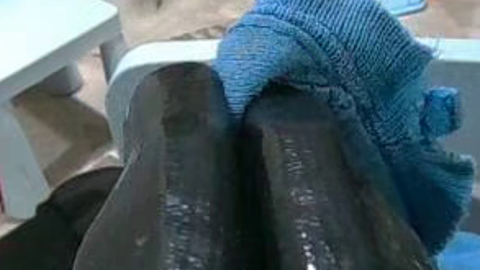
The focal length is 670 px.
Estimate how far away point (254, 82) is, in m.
0.09
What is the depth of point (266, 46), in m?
0.09
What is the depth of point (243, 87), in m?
0.09
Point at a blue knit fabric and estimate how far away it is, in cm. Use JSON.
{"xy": [331, 43], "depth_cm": 9.4}
